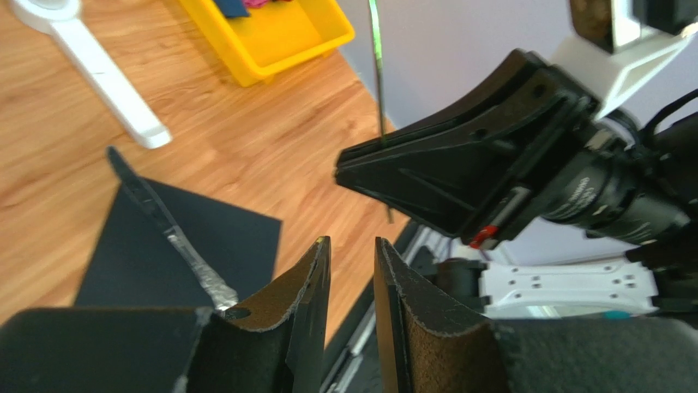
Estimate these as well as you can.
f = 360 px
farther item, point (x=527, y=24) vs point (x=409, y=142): point (x=527, y=24)
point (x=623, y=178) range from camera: 8 inches
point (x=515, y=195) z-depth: 7 inches
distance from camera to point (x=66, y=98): 15 inches
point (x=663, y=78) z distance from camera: 20 inches
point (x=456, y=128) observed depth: 7 inches
